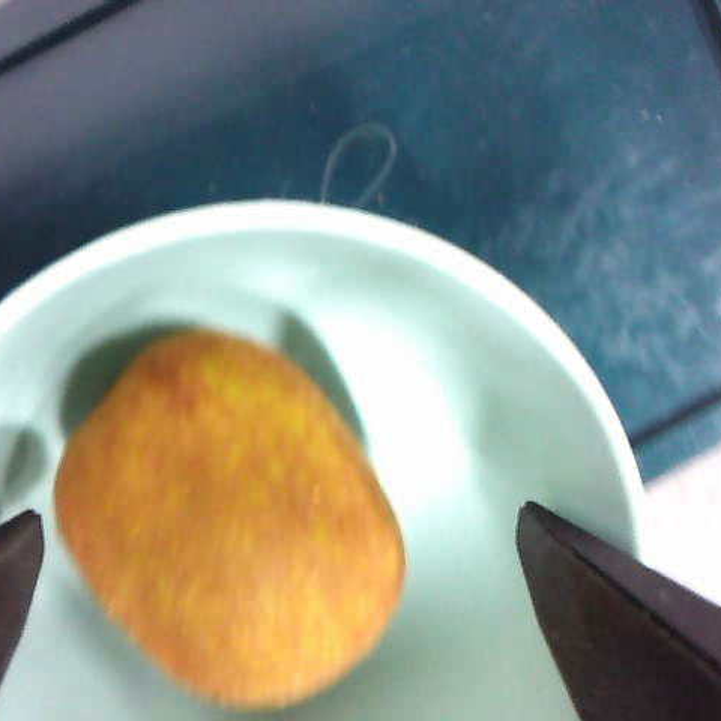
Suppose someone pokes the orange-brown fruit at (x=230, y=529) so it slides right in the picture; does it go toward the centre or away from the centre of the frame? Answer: toward the centre
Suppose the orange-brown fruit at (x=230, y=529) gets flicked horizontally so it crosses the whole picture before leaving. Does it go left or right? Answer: right
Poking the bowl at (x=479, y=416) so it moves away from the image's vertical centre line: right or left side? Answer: left
